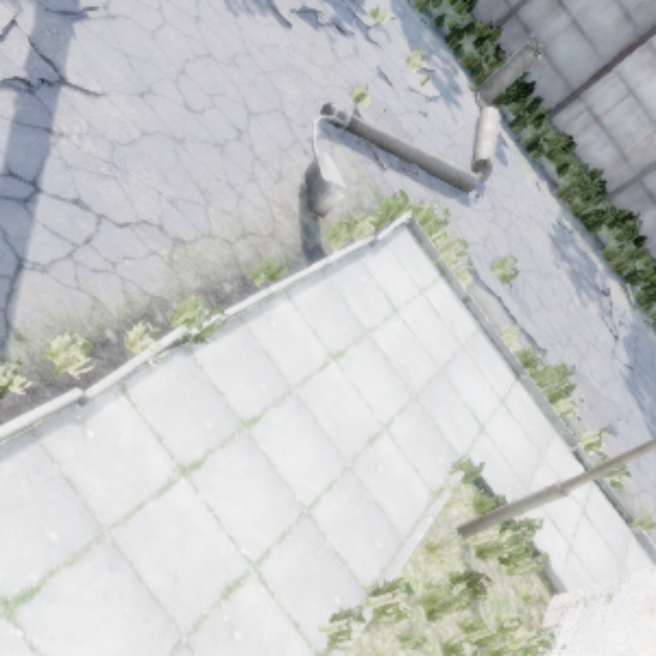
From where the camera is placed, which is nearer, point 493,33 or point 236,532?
point 236,532

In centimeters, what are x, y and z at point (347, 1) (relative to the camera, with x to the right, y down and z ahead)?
(20, -644, 1559)

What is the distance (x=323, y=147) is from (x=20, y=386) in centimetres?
723

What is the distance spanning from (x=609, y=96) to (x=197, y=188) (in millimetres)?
17079

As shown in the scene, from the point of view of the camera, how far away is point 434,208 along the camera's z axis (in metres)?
13.1

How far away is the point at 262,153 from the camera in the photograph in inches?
384

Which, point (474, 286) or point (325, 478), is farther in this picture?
point (474, 286)

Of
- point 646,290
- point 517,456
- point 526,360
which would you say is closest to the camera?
point 517,456

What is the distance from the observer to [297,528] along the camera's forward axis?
20.9 feet

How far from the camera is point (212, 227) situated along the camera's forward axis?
803 centimetres

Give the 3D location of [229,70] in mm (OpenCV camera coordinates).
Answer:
(-1470, -3532, 10374)

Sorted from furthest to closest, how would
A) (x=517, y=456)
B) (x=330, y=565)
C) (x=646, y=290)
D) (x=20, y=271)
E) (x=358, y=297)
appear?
(x=646, y=290), (x=517, y=456), (x=358, y=297), (x=330, y=565), (x=20, y=271)

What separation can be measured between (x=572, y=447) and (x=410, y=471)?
4482mm

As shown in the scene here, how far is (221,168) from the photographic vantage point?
8.83 meters

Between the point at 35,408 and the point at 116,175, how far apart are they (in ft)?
10.6

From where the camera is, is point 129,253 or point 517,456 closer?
point 129,253

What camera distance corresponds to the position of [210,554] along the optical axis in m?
5.48

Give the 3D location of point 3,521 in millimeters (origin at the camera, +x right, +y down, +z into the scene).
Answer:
(-2223, 1321, 4345)

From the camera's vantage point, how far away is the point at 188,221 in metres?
7.77

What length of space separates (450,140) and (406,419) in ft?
27.8

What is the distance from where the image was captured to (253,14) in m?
12.0

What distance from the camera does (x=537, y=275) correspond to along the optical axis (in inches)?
589

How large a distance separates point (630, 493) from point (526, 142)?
10000mm
